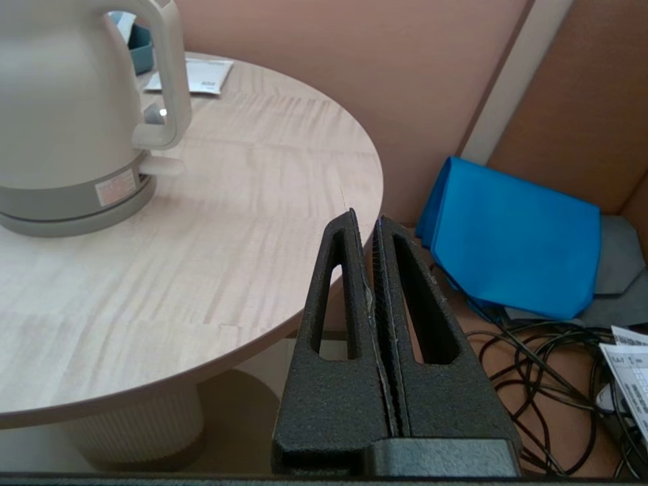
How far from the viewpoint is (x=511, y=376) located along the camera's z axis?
2.168 feet

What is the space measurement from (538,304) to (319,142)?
47.0 cm

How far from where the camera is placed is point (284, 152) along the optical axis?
0.505m

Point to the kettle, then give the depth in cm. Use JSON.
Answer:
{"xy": [37, 115], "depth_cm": 30.8}

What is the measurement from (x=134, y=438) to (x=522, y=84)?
89.5 centimetres

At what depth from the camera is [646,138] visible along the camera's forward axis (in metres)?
0.749

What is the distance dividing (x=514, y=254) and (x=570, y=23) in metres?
0.371

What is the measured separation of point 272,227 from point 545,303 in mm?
535

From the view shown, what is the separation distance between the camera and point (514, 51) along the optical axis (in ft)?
2.320

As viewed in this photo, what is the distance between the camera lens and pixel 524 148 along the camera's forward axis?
2.585 feet

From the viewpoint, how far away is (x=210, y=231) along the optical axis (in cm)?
40.0

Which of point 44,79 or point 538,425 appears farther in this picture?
point 538,425

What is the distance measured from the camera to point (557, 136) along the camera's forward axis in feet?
2.485

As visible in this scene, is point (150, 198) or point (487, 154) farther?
point (487, 154)

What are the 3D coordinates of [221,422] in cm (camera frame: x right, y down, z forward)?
(-21.1, 37.1, 90.2)

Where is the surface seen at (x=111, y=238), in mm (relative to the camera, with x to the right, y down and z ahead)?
(-184, -4, 381)

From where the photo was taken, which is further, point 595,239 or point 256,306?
point 595,239

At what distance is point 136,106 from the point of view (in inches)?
14.45
